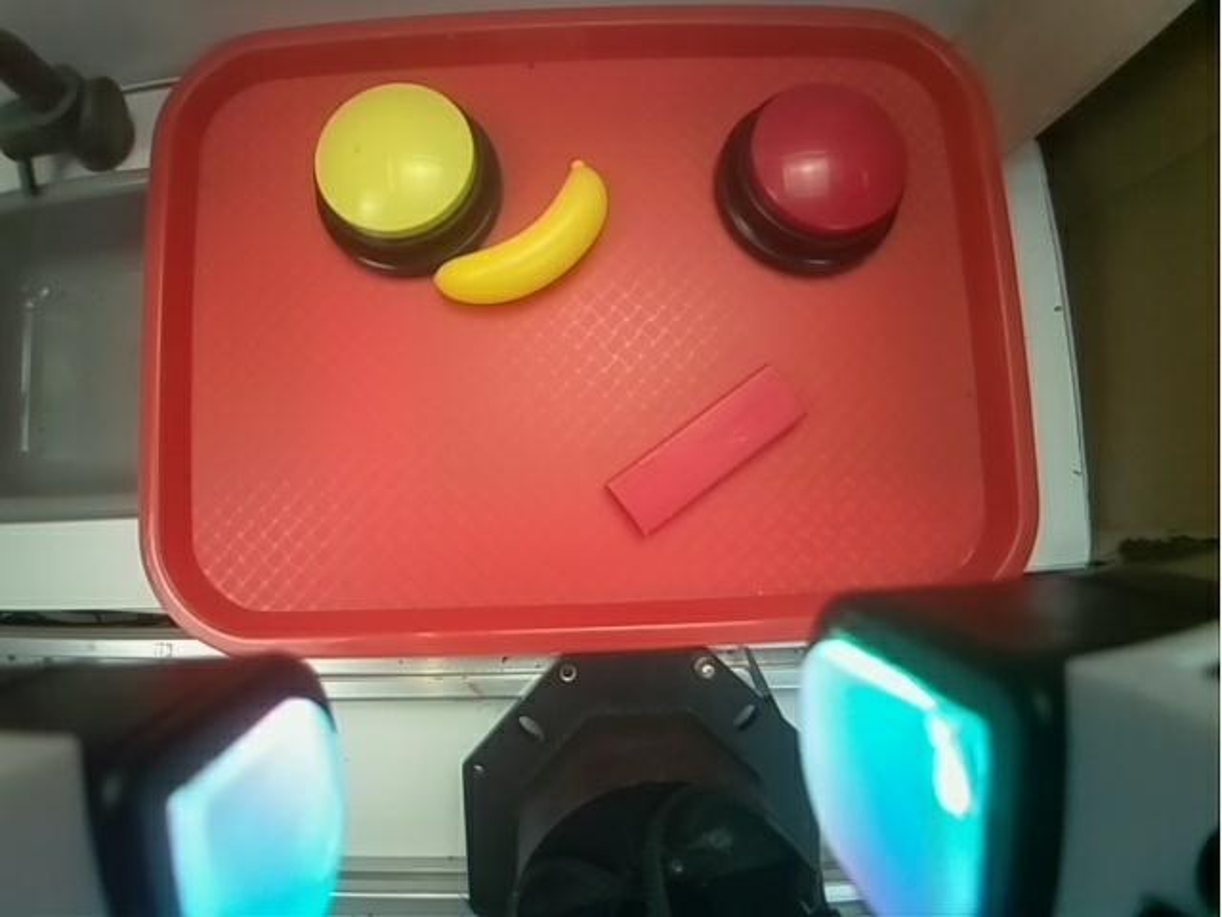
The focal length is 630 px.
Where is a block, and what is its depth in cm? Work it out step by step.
Position in the image: (703, 449)
Edges: (625, 511), (791, 388)
Size in pixels = sqrt((791 - 625)^2 + (511 - 388)^2) = 207 px
True size ≈ 9.3 cm
Distance from the camera = focal length * true size / size in pixels = 630 * 9.3 / 207 = 28.3 cm
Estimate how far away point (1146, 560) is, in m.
0.274
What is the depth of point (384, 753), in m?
0.287
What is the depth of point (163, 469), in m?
0.278
